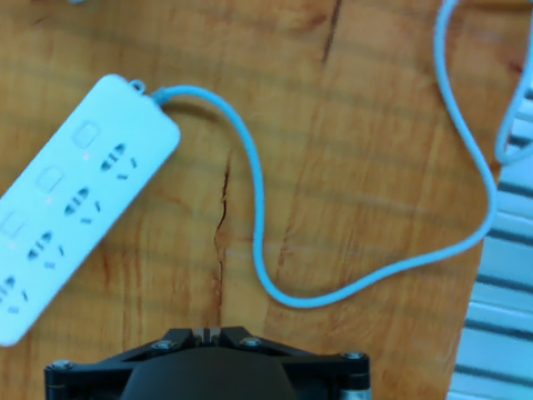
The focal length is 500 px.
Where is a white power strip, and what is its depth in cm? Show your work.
Position in the image: (42, 229)
Edge pixels: (20, 177), (99, 241)
Span in the image = sqrt((99 - 20)^2 + (241 - 177)^2) = 102 px
True span: about 7.5 cm
Depth = focal length * true span / span in the image = 500 * 7.5 / 102 = 36.8 cm
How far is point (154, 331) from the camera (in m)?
0.41
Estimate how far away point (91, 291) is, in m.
0.41
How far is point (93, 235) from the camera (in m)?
0.38
